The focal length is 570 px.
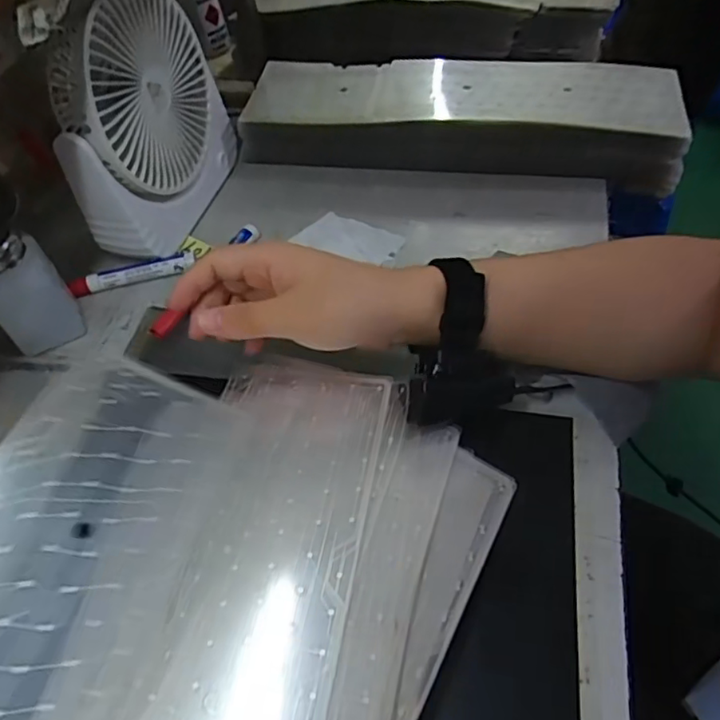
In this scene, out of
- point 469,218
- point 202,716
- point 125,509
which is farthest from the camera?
point 469,218

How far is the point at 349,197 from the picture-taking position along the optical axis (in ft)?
1.902

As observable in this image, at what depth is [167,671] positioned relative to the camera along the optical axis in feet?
0.891

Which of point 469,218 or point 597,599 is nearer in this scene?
point 597,599

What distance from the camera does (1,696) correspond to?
0.254 meters

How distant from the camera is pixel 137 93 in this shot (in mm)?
465

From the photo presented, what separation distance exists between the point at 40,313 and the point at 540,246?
0.429 meters

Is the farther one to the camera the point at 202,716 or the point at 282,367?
the point at 282,367

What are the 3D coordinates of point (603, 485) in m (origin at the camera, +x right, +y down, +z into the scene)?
(0.154, 0.079, 0.361)

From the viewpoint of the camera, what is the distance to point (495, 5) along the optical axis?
651mm

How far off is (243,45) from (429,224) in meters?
0.411

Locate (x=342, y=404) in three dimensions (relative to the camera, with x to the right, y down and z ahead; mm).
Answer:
(-12, 28, 366)

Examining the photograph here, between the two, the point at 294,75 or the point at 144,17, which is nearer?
the point at 144,17

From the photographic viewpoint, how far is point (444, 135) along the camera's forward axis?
1.802 ft

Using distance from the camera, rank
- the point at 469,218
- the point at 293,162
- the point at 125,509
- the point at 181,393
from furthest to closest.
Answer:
the point at 293,162, the point at 469,218, the point at 181,393, the point at 125,509

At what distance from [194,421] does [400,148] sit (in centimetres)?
36.4

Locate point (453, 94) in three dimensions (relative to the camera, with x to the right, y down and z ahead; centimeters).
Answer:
(9.2, -26.1, 56.0)

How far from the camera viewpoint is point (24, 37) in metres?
0.328

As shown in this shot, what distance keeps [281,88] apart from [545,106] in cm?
27.8

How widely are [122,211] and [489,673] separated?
43.4cm

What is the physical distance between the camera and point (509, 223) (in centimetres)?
53.2

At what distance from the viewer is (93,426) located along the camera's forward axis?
0.329 m

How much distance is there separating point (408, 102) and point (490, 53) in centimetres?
18.5
